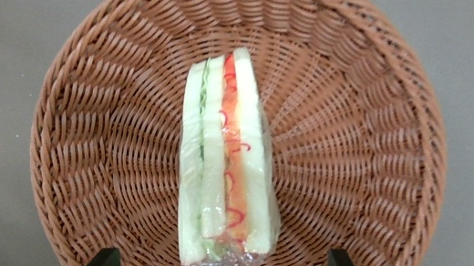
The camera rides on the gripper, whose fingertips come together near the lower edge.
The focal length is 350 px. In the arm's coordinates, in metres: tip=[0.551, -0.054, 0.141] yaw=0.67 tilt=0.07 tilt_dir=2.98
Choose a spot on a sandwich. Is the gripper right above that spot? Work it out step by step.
Sandwich: at (227, 163)
Spot straight below the gripper: (229, 243)
Gap right in the image ≈ -0.003 m
Gap up in the image ≈ 0.037 m
Image right, in the arm's axes = (cos(yaw), sin(yaw)) = (cos(0.67), sin(0.67)) = (0.784, 0.621)
Image up, in the arm's axes = (-sin(yaw), cos(yaw)) = (-0.621, 0.784)
Move = gap right * image right + gap up * image up = -0.003 * (0.784, 0.621) + 0.037 * (-0.621, 0.784) = (-0.025, 0.027) m
Goal = tip + move = (0.551, -0.054) + (-0.025, 0.027) = (0.526, -0.027) m
Length of the move = sqrt((-0.025)^2 + 0.027^2) = 0.037 m
Lined up (within 0.02 m)? 0.037 >= 0.02, so no
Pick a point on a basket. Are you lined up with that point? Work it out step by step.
Basket: at (350, 128)
Spot straight below the gripper: (229, 243)
Gap right in the image ≈ 0.083 m
Gap up in the image ≈ 0.047 m
Image right, in the arm's axes = (cos(yaw), sin(yaw)) = (cos(0.67), sin(0.67)) = (0.784, 0.621)
Image up, in the arm's axes = (-sin(yaw), cos(yaw)) = (-0.621, 0.784)
Move = gap right * image right + gap up * image up = 0.083 * (0.784, 0.621) + 0.047 * (-0.621, 0.784) = (0.036, 0.088) m
Goal = tip + move = (0.551, -0.054) + (0.036, 0.088) = (0.587, 0.034) m
Length of the move = sqrt(0.036^2 + 0.088^2) = 0.095 m
Lined up (within 0.02 m)? 0.095 >= 0.02, so no
